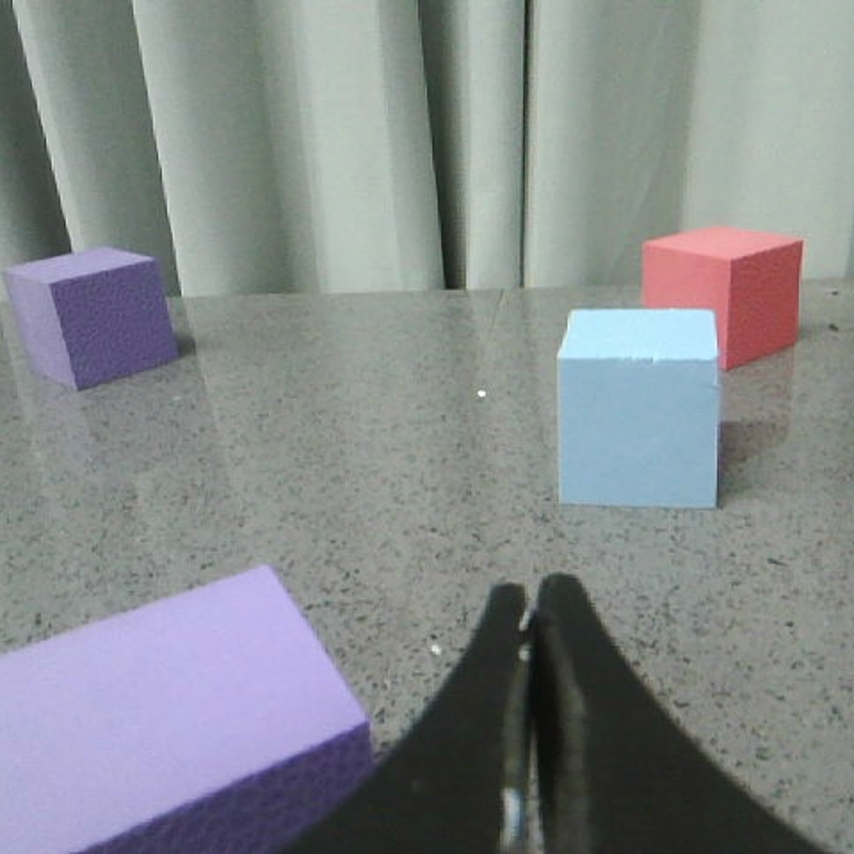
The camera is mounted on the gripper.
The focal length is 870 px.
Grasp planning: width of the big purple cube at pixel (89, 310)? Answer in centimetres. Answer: 8.0 centimetres
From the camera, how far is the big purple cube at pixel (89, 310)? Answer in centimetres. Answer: Roughly 47.4 centimetres from the viewpoint.
